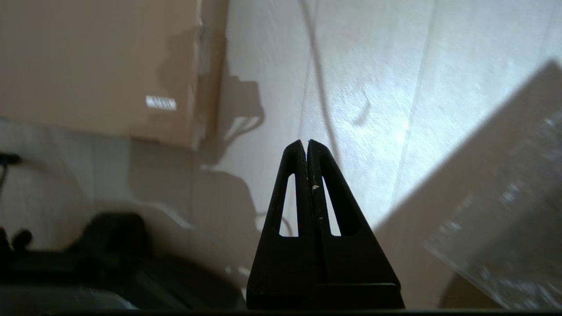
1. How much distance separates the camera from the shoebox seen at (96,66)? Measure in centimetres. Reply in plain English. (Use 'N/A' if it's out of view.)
The range from the camera to the shoebox seen at (96,66) is 39 centimetres.
